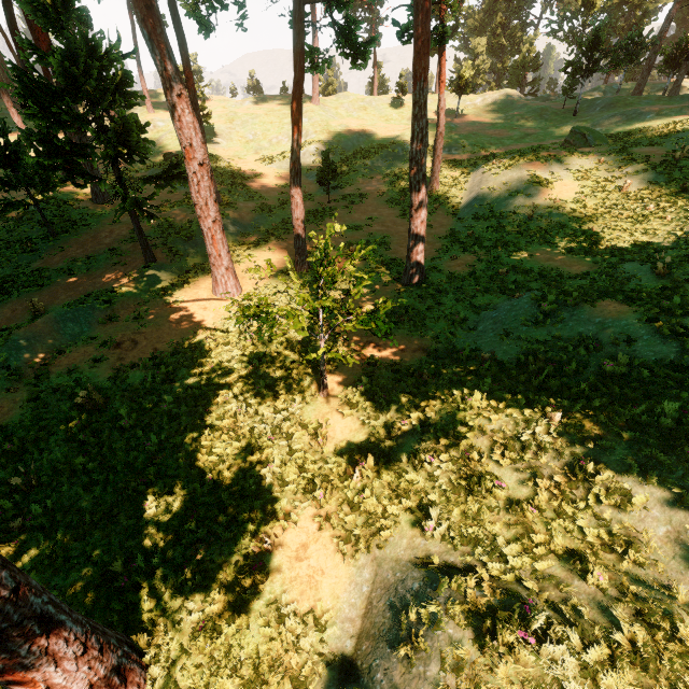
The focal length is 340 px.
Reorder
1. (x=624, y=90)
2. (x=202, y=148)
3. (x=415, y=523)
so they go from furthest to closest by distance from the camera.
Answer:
(x=624, y=90) > (x=202, y=148) > (x=415, y=523)

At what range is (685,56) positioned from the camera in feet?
113

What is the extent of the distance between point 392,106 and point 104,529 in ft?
171

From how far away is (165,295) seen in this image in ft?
53.3

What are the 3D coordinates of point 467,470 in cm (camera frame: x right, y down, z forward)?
(279, 286, 780)

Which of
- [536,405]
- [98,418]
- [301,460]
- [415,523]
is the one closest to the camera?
[415,523]

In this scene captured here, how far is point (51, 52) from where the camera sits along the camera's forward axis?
13.4m

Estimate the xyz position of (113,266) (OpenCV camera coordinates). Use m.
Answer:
(-11.95, -4.04, 17.83)

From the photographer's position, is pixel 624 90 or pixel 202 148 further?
pixel 624 90

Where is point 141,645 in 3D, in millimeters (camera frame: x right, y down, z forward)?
(-3645, 5404, 6188)

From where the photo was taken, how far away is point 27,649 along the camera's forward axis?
4164mm

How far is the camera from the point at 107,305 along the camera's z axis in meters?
15.2

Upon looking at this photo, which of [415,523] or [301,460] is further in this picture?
[301,460]

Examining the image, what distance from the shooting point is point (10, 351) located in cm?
1242

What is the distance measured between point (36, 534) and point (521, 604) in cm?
1023

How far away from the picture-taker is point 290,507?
8.38m

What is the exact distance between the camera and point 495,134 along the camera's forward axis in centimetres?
3519

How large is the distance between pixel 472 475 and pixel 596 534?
7.68 feet

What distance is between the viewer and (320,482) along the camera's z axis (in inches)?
332

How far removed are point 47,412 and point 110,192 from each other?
21.4m

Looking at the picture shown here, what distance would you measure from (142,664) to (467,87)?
51.3 m

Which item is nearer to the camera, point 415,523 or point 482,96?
point 415,523

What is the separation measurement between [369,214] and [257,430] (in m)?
18.9
